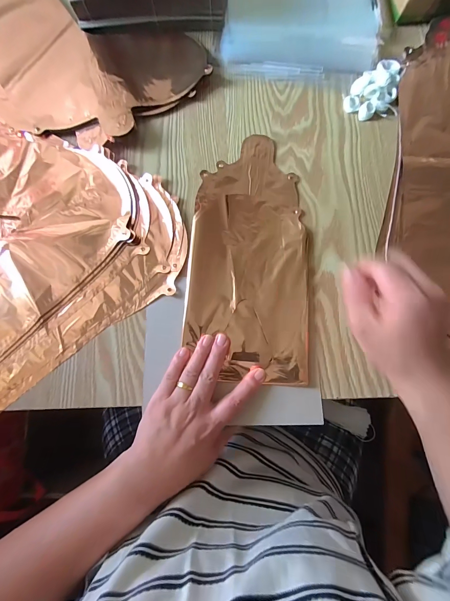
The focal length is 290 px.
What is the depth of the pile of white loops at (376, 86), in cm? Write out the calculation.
Edge pixels: (383, 59), (383, 117)
Real span ≈ 7.6 cm
Apparent span = 117 − 59 = 58 px
Distance from the camera = focal length × real span ÷ apparent span = 290 × 7.6 ÷ 58 = 38.0 cm
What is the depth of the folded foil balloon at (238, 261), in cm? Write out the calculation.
Edge pixels: (268, 138), (268, 383)
Real span ≈ 29.0 cm
Apparent span = 383 − 138 = 245 px
Distance from the camera = focal length × real span ÷ apparent span = 290 × 29.0 ÷ 245 = 34.3 cm
